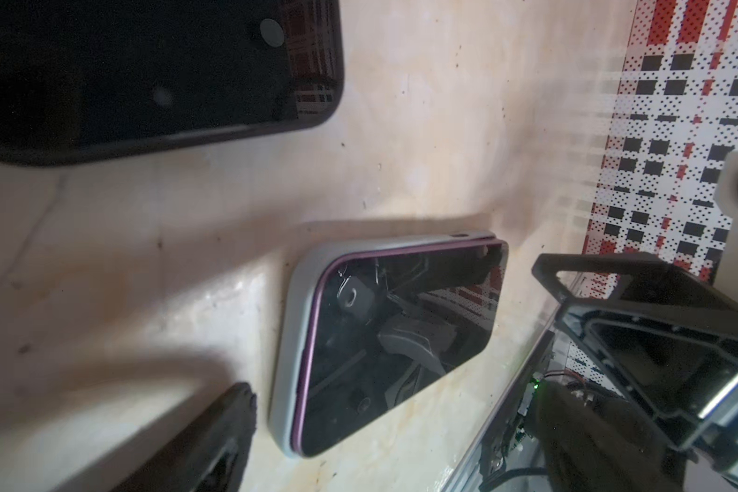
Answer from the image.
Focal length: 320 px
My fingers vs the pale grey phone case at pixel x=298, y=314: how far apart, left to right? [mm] 29mm left.
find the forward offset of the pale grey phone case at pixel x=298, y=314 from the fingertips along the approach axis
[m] 0.016m.
